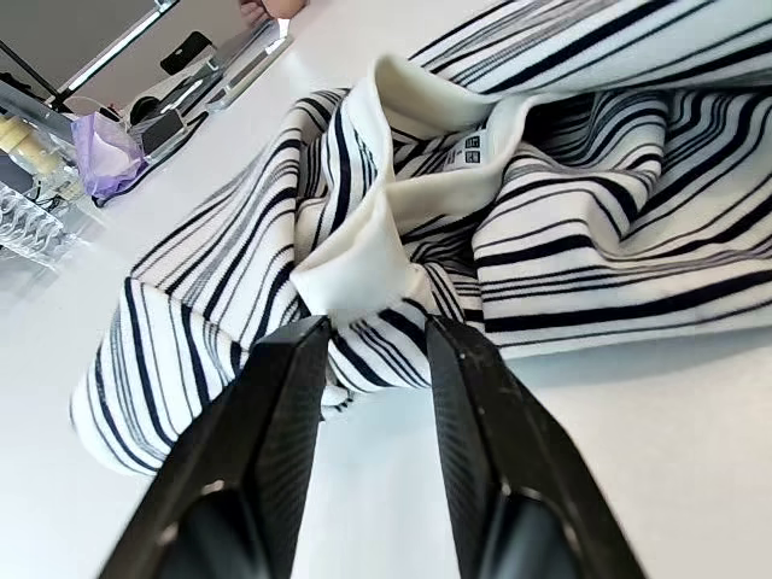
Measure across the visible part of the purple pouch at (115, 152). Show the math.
Actual span ~ 9.1 cm
Edge pixels: (77, 164), (138, 145)
Apparent span = sqrt((138 - 77)**2 + (164 - 145)**2) = 64 px
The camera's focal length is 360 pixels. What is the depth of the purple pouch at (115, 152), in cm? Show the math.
Distance from the camera = focal length * actual span / apparent span = 360 * 9.1 / 64 = 51.2 cm
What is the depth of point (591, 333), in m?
0.09
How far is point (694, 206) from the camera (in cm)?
10.8
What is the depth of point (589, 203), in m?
0.10
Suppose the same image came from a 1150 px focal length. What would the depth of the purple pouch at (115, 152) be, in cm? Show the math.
Distance from the camera = focal length * actual span / apparent span = 1150 * 9.1 / 64 = 163.5 cm
